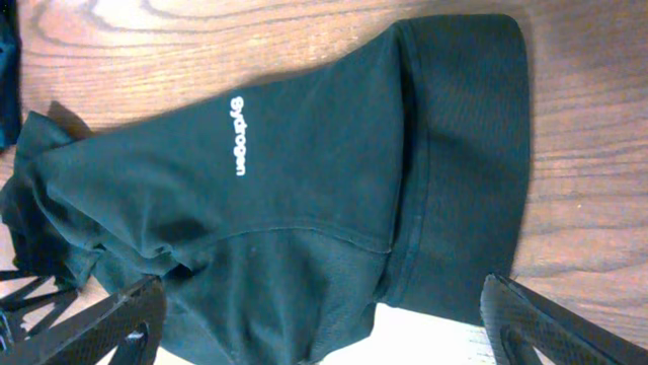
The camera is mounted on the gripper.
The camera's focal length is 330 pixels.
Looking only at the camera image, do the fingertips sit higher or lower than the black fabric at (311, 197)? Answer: lower
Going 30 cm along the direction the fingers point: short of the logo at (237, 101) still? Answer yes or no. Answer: no
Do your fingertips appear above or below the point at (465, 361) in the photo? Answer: above
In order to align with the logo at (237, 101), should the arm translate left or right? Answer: left
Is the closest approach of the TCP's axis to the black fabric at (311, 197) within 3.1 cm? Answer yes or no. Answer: no
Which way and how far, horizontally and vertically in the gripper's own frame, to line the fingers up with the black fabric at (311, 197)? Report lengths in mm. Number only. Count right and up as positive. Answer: (-8, -41)
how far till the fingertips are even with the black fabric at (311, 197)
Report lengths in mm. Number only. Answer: 145
